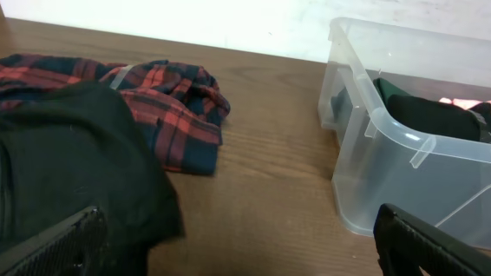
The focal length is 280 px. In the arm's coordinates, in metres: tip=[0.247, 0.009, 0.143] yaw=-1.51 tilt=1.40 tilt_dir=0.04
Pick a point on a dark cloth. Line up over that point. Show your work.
Dark cloth: at (168, 90)
Where the gripper would land: below the picture
Error right in the picture ≈ -0.068 m
Error up in the picture ≈ 0.233 m
Picture right, in the arm's axes = (cos(yaw), sin(yaw)) = (cos(-1.51), sin(-1.51)) = (0.061, -0.998)
Picture up, in the arm's axes = (-sin(yaw), cos(yaw)) = (0.998, 0.061)
Move = error right * picture right + error up * picture up = -0.068 * (0.061, -0.998) + 0.233 * (0.998, 0.061) = (0.228, 0.082) m
New position = tip + move = (0.247, 0.009) + (0.228, 0.082) = (0.475, 0.091) m
Distance to move = sqrt(0.228^2 + 0.082^2) = 0.242 m
Lined up already (within 0.02 m)? 0.242 >= 0.02, so no
